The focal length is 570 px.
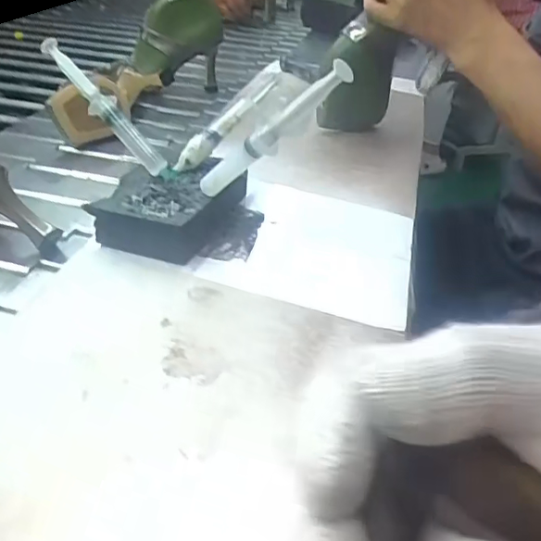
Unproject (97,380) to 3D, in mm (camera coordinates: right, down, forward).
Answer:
(-98, 63, 326)

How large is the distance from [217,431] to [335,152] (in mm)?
429

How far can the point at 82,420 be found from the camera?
0.992 feet

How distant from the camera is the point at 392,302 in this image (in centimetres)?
65.6

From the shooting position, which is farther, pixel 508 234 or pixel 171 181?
pixel 508 234

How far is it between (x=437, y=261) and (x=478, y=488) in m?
0.656

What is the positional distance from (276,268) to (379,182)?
178 mm

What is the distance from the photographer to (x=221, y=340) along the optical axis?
362 millimetres

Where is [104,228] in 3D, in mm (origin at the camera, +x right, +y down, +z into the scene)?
(-127, -32, 438)

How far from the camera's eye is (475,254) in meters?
0.785

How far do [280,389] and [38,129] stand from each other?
0.621 metres

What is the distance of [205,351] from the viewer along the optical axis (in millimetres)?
352

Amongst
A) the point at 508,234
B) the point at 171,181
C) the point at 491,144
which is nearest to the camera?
the point at 171,181

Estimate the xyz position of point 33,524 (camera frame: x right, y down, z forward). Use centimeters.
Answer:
(-10.6, 11.3, 25.5)

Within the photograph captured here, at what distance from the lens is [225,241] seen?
1.515 feet

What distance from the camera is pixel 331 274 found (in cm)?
66.3

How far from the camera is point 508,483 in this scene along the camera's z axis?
6.49 inches

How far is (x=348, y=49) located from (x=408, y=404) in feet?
1.925

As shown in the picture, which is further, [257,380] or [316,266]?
[316,266]

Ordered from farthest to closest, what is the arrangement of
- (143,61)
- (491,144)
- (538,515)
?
1. (491,144)
2. (143,61)
3. (538,515)

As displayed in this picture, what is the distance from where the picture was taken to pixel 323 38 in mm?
1187

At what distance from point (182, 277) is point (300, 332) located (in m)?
0.101
